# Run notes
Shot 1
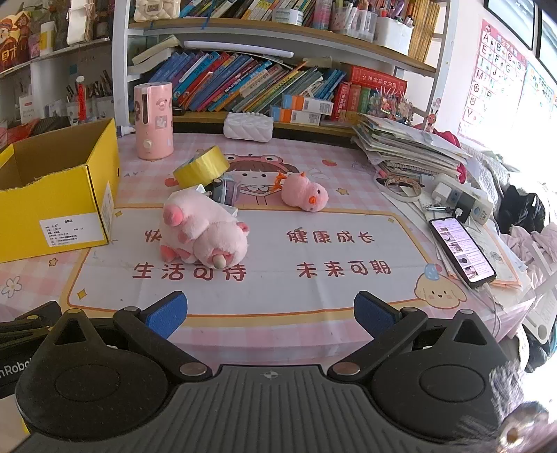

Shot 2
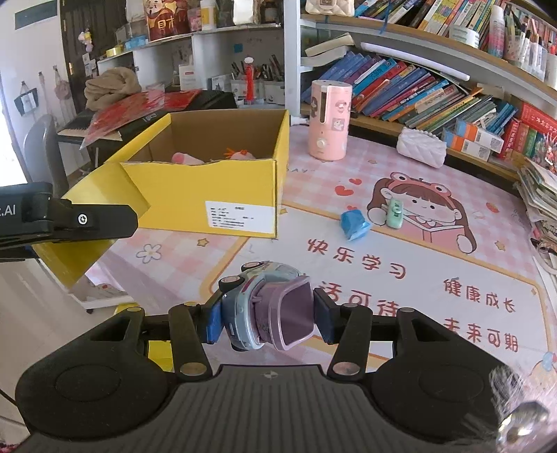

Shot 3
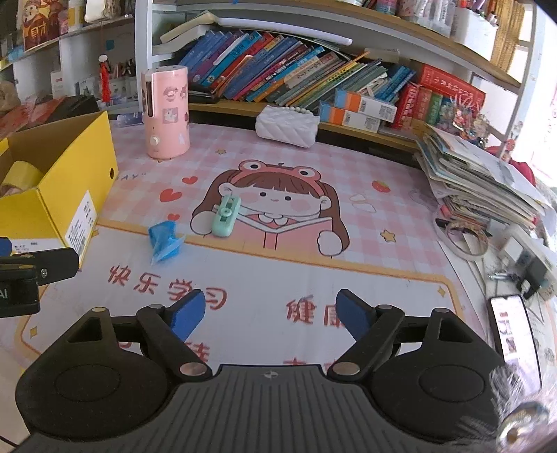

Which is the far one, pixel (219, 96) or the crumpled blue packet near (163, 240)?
Pixel (219, 96).
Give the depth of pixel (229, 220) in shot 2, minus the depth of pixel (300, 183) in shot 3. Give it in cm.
-7.8 centimeters.
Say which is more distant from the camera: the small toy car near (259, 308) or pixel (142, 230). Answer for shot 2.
Pixel (142, 230).
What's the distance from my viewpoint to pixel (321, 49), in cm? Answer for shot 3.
Around 48.3 centimeters.
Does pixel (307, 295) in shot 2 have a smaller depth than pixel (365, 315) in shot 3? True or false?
False.
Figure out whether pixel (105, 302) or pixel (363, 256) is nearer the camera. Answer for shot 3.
Pixel (105, 302).
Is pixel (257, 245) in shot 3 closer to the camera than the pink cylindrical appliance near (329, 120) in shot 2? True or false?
True.
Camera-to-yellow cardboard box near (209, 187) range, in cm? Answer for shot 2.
Around 30.8 centimeters.
